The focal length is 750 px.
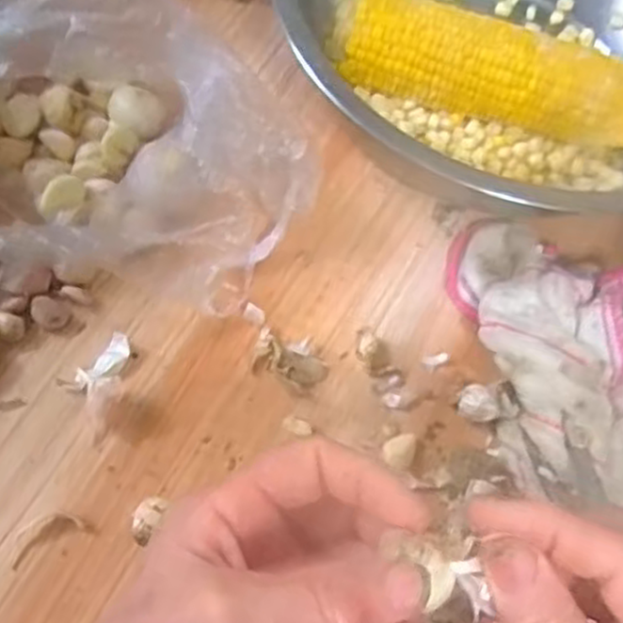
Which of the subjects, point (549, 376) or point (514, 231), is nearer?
point (549, 376)

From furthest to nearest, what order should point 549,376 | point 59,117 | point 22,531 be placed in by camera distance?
point 59,117, point 549,376, point 22,531

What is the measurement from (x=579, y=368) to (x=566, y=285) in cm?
4.5

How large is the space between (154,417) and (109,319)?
0.057 m

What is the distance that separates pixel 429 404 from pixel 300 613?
0.607 ft

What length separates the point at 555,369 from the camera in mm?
356

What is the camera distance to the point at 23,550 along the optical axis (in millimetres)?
321

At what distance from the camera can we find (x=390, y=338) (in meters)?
0.398

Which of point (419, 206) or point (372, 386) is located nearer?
point (372, 386)

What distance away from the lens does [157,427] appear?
35.8cm

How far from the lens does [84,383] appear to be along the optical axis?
0.356 metres

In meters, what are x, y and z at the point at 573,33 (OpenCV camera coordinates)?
(0.167, -0.180, 0.518)

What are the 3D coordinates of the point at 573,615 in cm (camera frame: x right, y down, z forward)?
(7.5, 8.9, 22.5)

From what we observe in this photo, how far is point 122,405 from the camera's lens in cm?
35.8

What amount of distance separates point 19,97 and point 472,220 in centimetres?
25.9

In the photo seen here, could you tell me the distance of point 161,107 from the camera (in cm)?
41.6

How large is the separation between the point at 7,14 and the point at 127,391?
0.190 m

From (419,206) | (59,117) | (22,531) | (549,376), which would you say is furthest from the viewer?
(419,206)

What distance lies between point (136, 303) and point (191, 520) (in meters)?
0.162

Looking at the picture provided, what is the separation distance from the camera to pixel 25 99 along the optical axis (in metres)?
0.396

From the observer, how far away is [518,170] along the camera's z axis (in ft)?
1.442

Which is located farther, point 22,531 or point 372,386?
point 372,386

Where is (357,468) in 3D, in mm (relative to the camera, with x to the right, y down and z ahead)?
(15, 53, 256)
